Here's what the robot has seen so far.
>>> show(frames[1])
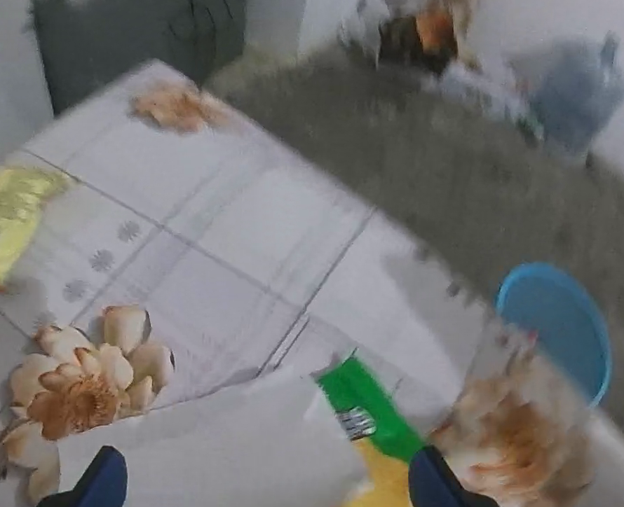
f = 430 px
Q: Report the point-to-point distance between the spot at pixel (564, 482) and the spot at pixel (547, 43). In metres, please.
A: approx. 1.585 m
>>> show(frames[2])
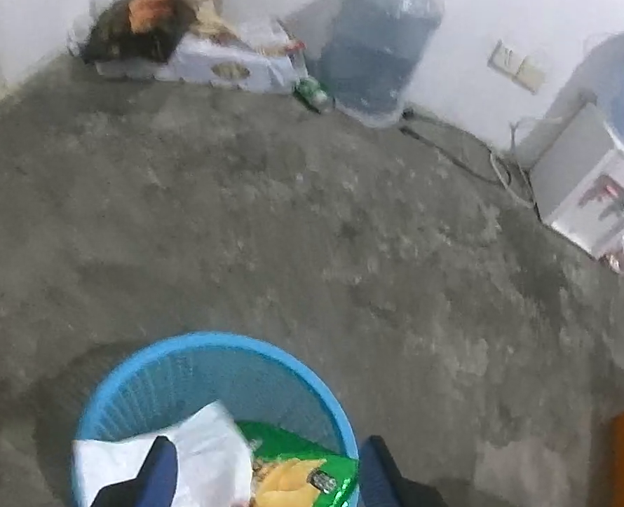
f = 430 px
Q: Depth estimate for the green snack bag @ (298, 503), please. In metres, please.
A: approx. 0.324 m
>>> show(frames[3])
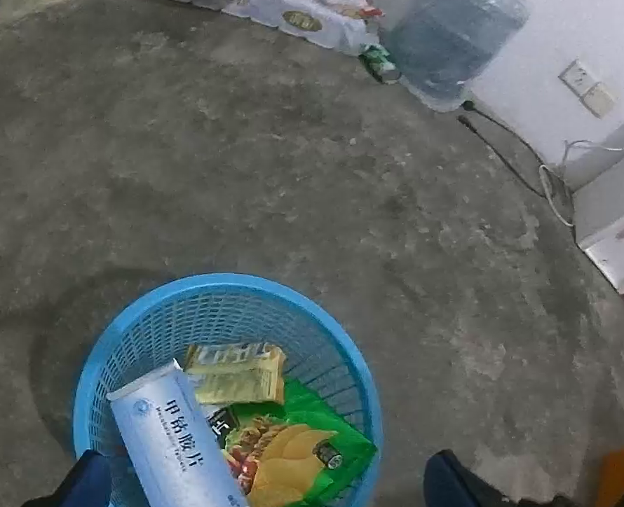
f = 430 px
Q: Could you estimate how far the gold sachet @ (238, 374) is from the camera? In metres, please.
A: approx. 0.368 m
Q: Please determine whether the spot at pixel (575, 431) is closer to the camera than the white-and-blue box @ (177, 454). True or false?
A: false
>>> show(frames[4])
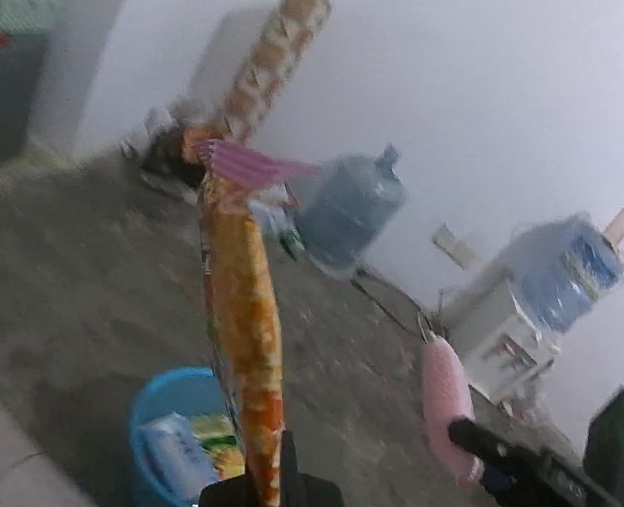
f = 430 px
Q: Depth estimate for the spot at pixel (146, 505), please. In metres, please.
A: approx. 0.567 m
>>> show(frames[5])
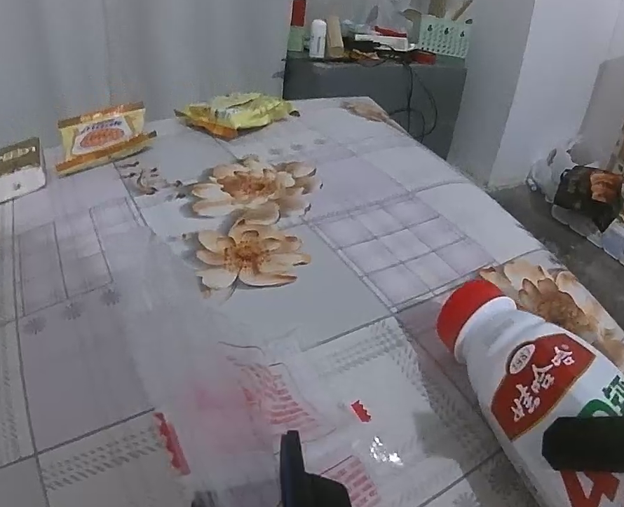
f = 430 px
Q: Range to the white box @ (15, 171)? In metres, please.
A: approx. 0.311 m
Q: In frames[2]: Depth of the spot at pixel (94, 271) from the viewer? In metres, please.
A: approx. 0.629 m
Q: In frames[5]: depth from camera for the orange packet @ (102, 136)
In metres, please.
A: approx. 0.369 m
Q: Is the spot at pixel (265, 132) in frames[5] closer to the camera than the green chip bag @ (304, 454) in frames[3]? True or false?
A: false
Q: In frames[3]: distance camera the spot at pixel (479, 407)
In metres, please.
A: approx. 0.682 m
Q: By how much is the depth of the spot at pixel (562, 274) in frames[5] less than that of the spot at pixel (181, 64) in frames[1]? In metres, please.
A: 0.672 m
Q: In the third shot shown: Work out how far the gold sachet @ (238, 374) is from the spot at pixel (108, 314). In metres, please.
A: approx. 0.245 m
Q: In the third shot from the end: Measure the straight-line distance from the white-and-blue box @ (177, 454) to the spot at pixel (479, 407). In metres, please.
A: approx. 0.573 m
